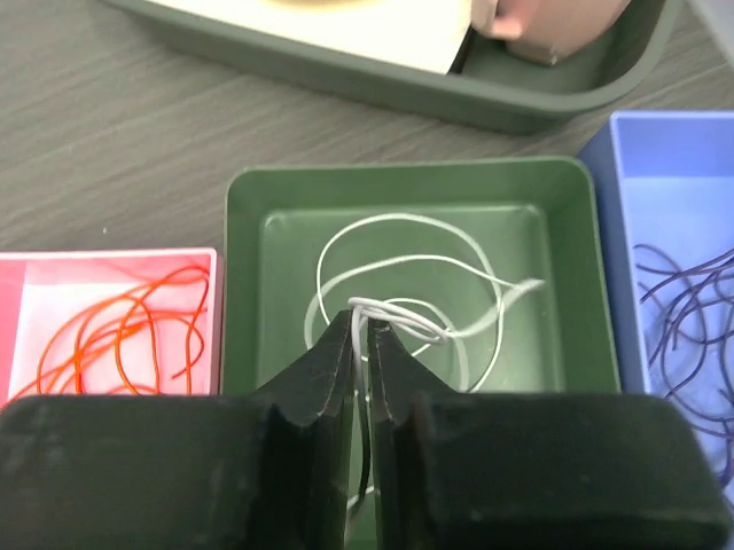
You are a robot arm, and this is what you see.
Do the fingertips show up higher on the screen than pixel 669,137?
No.

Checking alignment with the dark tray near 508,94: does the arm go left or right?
Right, judging by the image.

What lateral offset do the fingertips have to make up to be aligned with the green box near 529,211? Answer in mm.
It's 100mm to the right.

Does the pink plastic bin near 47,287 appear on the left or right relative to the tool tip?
Looks like left.

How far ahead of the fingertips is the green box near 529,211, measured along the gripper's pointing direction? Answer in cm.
It's 12.4cm.

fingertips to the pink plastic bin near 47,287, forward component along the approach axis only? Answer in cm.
8.6cm.

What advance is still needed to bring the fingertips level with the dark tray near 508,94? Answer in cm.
13.5cm or so.

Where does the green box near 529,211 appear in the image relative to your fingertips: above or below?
In the image, the green box near 529,211 is above the fingertips.

